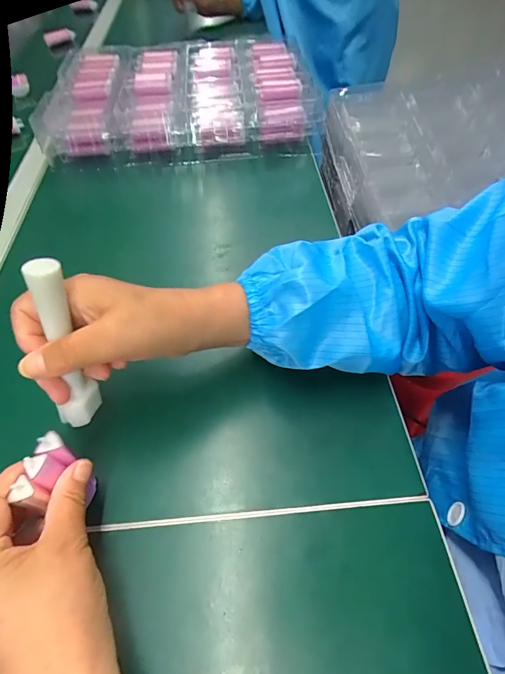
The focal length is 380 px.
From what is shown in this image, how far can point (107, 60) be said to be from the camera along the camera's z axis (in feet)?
2.24

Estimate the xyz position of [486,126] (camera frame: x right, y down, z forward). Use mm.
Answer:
(333, -299, 543)

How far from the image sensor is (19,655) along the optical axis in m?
0.18

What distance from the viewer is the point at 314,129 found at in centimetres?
56.1

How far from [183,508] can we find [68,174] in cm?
50.1

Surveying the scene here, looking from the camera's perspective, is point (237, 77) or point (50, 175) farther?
point (237, 77)

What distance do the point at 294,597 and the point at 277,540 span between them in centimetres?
3.4

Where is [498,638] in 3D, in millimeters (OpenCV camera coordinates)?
(158, 194, 246)

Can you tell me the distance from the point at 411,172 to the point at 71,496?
0.53 meters

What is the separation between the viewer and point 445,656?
0.744 feet

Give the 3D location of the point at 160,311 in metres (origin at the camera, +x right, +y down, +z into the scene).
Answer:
(-0.060, -0.017, 0.249)

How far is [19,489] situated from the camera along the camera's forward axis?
0.748 feet

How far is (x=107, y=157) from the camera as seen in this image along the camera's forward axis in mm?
576

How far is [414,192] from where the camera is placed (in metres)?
0.48

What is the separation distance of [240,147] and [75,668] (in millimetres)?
598

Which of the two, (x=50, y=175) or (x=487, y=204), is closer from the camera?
(x=487, y=204)

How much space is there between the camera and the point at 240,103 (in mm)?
571

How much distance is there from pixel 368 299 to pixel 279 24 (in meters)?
0.77

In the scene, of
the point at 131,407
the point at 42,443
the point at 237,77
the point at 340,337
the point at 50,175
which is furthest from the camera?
the point at 237,77

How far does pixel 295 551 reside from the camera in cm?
26.0

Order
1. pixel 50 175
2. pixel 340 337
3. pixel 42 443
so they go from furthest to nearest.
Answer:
pixel 50 175 > pixel 340 337 > pixel 42 443

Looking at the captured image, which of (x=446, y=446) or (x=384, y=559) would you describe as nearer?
(x=384, y=559)

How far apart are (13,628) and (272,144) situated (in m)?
0.60
